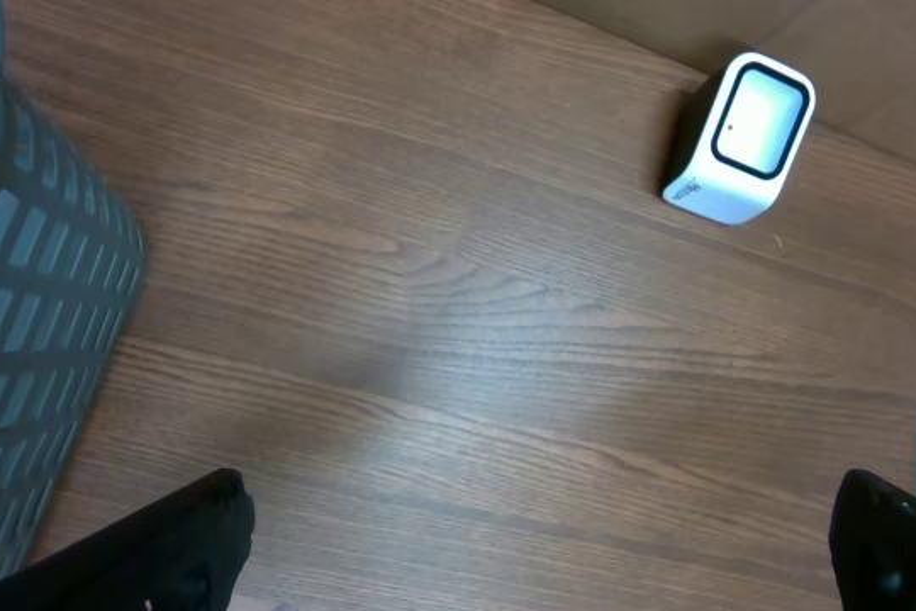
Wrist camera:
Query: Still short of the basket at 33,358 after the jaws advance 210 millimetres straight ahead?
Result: no
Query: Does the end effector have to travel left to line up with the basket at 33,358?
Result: yes
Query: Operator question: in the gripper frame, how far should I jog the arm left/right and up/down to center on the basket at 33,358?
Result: 230 millimetres left, 63 millimetres down
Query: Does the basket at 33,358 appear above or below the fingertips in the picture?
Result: above
